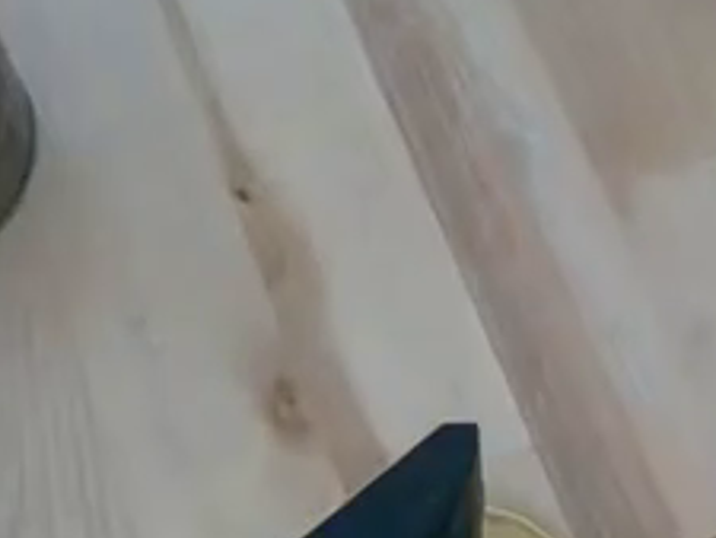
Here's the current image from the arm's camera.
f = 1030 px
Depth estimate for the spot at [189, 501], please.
24.2 cm.
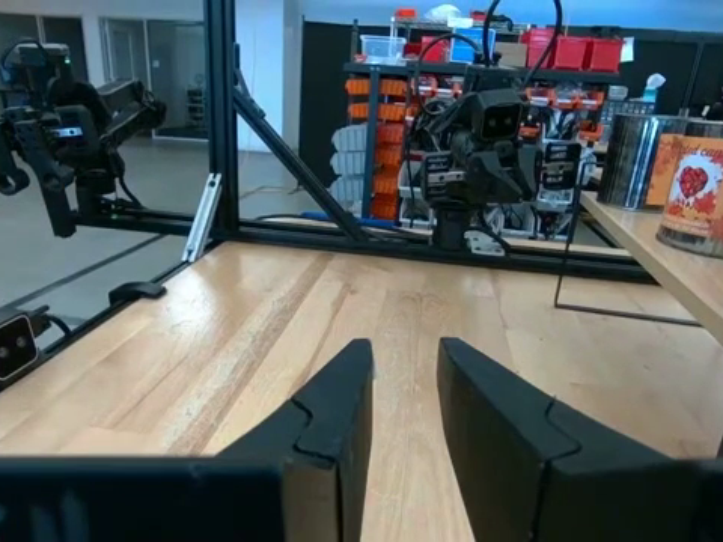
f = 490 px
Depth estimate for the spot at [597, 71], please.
217.8 cm.
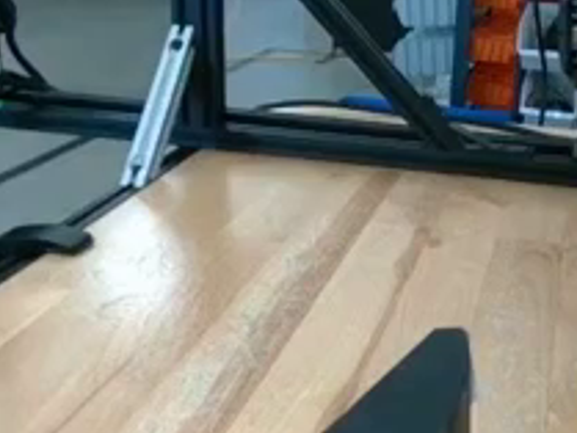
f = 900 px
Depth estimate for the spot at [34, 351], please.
48.7 cm.
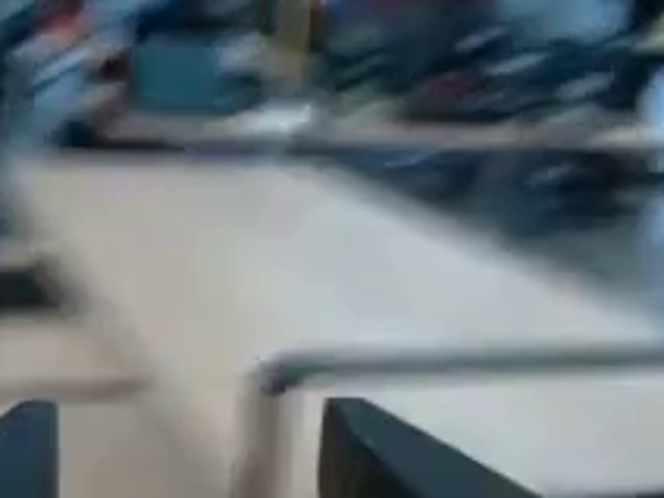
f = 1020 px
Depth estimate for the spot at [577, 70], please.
327.9 cm.
